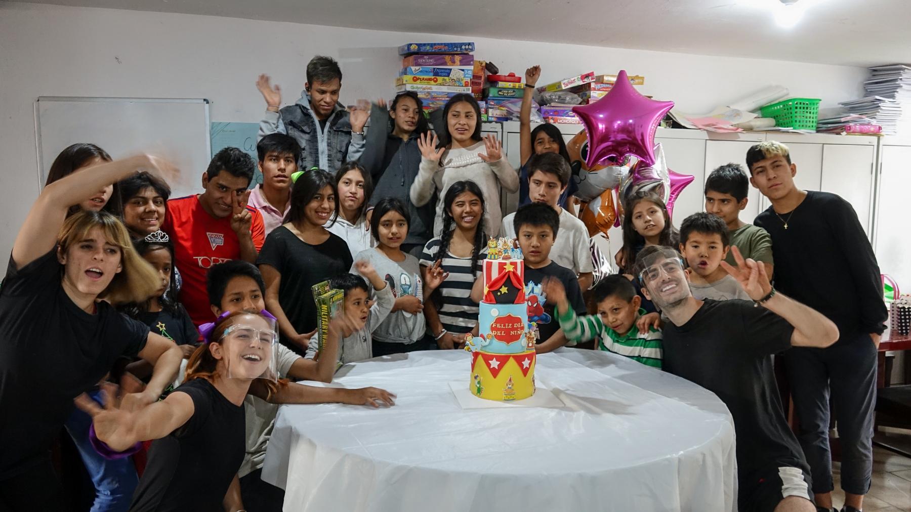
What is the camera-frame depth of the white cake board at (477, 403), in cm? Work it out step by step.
Edges: (453, 395), (559, 399)
Real size across the view: about 29.5 cm
Size in pixels = sqrt((559 - 453)^2 + (399 - 395)^2) = 106 px
Focal length: about 630 px
Distance from the camera = focal length * real size / size in pixels = 630 * 29.5 / 106 = 175.3 cm
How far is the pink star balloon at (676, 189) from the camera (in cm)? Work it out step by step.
Edges: (694, 176), (670, 217)
Real size across the view: about 27.8 cm
Size in pixels = sqrt((694 - 670)^2 + (217 - 176)^2) = 48 px
Distance from the camera = focal length * real size / size in pixels = 630 * 27.8 / 48 = 364.9 cm
